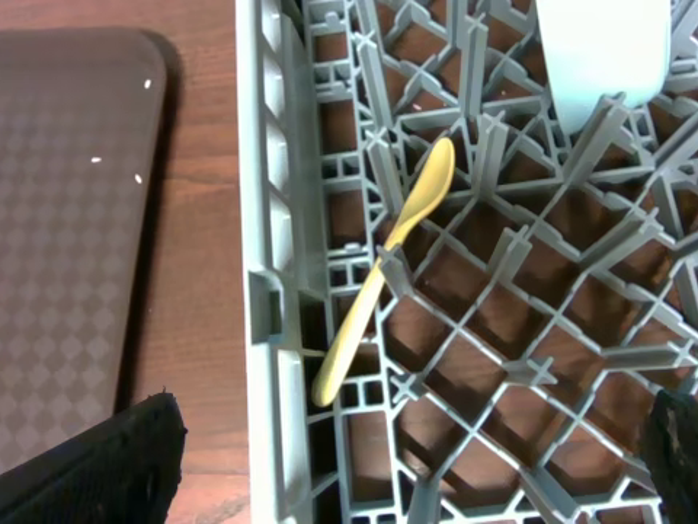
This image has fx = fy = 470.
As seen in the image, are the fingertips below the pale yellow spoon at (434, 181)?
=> Yes.
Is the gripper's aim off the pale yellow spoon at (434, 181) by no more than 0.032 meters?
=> Yes.
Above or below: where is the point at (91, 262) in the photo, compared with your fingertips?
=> In the photo, the point at (91, 262) is above the fingertips.
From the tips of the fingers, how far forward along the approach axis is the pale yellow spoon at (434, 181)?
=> 18.0 centimeters from the fingertips.
